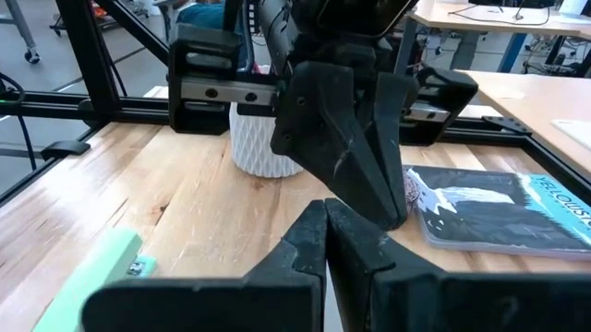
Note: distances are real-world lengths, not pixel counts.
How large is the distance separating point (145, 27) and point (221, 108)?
14.41 inches

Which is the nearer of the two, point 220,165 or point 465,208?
point 465,208

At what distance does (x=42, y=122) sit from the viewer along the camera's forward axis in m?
0.511

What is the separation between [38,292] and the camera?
24.9 centimetres

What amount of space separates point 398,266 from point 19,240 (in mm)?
378

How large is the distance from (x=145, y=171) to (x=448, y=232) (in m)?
0.378

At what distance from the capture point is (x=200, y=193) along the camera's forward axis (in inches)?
14.51

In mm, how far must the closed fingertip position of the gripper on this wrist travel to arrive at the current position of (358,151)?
38

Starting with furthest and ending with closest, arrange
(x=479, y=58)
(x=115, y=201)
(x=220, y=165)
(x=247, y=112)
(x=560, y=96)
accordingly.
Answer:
(x=479, y=58) > (x=560, y=96) > (x=220, y=165) > (x=115, y=201) > (x=247, y=112)

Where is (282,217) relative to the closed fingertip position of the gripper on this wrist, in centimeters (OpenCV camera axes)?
(-2.6, 4.1, 23.1)

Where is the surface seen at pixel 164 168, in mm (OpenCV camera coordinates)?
(-179, 5, 408)

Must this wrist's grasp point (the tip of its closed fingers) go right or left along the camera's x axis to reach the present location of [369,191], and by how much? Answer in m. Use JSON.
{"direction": "right", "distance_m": 0.021}

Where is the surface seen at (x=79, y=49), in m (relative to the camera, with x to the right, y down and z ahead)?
(-0.325, -0.173, 0.445)

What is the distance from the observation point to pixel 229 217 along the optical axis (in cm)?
33.6

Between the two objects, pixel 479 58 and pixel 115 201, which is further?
pixel 479 58

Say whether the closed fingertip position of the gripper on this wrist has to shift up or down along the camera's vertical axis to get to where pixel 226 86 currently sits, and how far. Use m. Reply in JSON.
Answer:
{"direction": "up", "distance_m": 0.057}

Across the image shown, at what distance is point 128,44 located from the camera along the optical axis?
338.7cm

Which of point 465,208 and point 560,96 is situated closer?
point 465,208

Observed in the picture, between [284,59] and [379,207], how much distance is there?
9.0cm

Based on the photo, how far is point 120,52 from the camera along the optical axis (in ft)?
10.470

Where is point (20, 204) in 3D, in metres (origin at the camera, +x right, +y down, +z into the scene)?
(-0.310, 0.045, 0.334)

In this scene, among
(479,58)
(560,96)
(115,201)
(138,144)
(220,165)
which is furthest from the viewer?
(479,58)

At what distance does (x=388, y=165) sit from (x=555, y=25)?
220.2 cm

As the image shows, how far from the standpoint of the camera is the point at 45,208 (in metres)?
0.329

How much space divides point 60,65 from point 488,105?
137.33 inches

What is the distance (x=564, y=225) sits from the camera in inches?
13.09

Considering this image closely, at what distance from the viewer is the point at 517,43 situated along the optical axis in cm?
287.9
